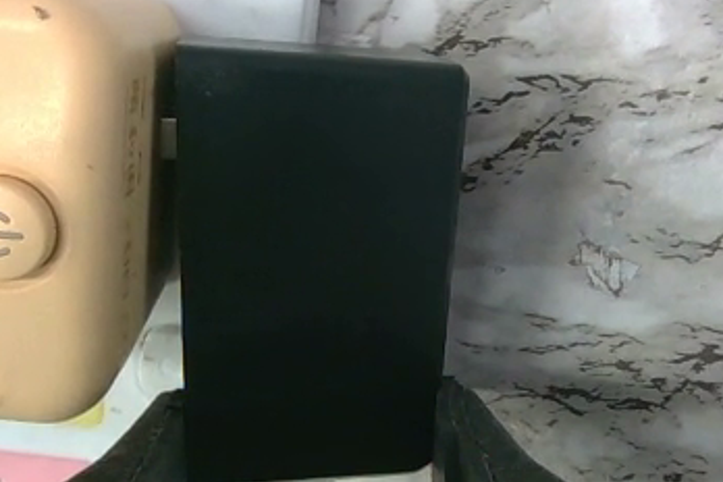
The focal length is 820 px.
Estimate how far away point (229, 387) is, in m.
0.131
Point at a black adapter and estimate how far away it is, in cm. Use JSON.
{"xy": [312, 217], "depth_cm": 12.2}
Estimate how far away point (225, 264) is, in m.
0.123
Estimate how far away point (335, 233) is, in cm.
12.4
